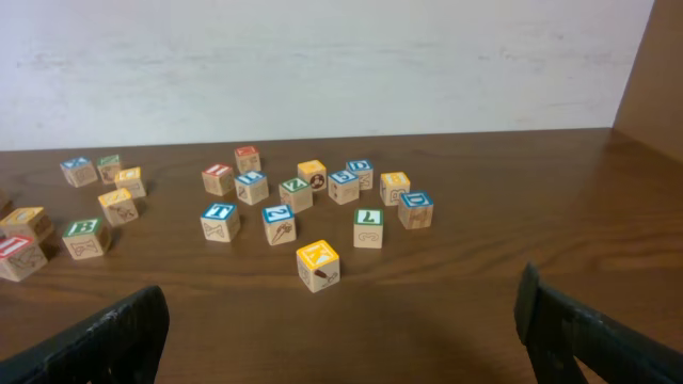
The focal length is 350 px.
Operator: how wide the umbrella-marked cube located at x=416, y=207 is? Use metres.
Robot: about 0.037 metres
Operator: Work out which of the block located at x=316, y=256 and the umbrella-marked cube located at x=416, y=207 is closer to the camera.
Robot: the block
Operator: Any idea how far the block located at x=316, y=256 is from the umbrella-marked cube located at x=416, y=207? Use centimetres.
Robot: about 13.1 centimetres
